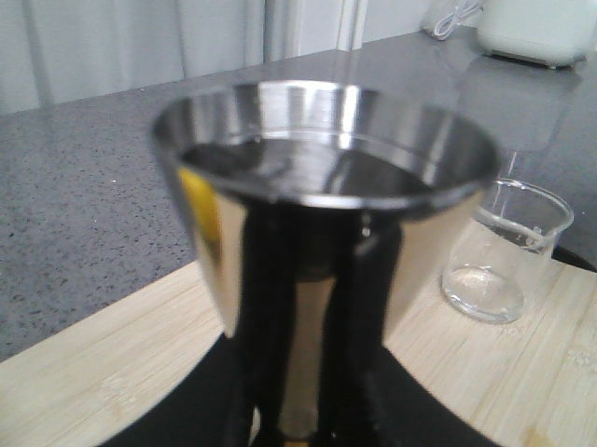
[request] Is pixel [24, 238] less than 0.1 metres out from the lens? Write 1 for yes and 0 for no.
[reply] 0
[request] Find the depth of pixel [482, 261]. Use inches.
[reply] The camera is 11.2 inches from pixel [482, 261].
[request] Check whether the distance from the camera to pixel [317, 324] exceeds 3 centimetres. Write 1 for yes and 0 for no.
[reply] 1
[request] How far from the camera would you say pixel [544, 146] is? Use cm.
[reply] Maybe 51.7 centimetres.
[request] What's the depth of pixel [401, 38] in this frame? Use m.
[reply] Roughly 0.991 metres from the viewpoint.
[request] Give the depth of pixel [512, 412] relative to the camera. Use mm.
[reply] Close to 197 millimetres.
